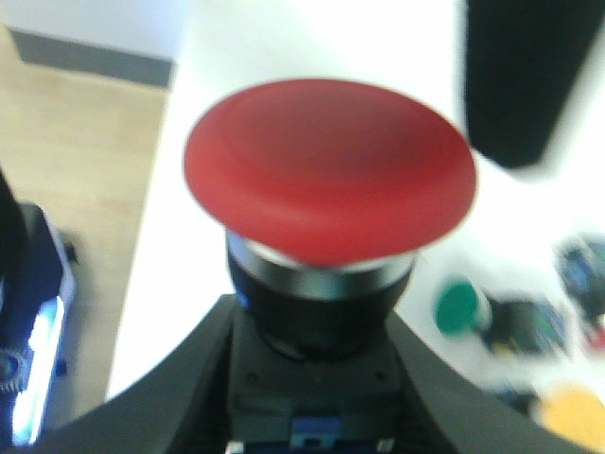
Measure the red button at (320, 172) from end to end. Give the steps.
True size ~ 4.9 cm
Opposite edges: (185, 172), (475, 172)
Apparent size = 475 - 185 = 290 px
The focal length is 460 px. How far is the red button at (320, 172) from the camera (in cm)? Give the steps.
Depth = focal length * true size / apparent size = 460 * 4.9 / 290 = 7.8 cm
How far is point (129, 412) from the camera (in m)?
0.07
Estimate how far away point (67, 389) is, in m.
0.96
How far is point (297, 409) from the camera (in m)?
0.08
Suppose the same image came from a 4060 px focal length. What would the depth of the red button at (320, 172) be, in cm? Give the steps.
Depth = focal length * true size / apparent size = 4060 * 4.9 / 290 = 68.6 cm
